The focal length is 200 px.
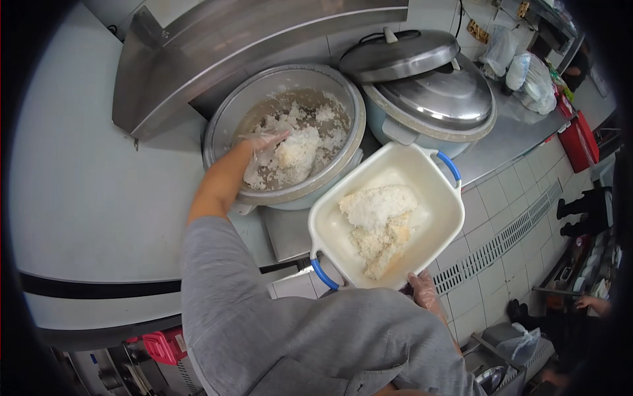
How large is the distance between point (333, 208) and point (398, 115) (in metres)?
0.34

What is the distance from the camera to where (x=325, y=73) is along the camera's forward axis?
0.50 meters

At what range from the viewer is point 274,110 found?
0.68 m

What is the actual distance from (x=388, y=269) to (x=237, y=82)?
0.78 metres

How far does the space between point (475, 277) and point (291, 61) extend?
181.6 cm

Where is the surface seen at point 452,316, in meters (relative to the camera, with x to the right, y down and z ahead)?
(1.013, 0.908, 1.112)

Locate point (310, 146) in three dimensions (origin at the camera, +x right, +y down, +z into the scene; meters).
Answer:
(-0.029, -0.143, 0.546)

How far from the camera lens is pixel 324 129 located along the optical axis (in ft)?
2.07

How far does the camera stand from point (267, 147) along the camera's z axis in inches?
20.61

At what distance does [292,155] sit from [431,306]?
513mm

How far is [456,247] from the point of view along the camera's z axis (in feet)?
4.14

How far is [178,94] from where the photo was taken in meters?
0.21

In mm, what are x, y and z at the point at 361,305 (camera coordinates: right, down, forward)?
(58, 153, 258)

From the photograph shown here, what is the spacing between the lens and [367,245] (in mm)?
581

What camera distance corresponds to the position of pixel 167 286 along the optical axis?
22.7cm

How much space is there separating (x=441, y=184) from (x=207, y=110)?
81.2 cm

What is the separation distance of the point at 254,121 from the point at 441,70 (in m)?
0.63

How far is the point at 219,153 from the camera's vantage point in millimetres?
528
